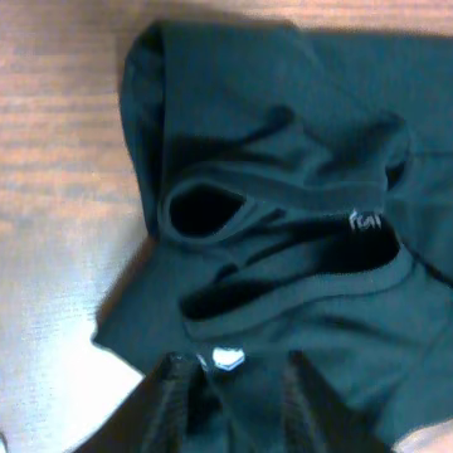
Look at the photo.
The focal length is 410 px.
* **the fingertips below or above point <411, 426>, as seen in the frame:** above
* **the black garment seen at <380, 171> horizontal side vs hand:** right
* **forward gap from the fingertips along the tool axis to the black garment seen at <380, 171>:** 0.154 meters
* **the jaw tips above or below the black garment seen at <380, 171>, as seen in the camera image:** below
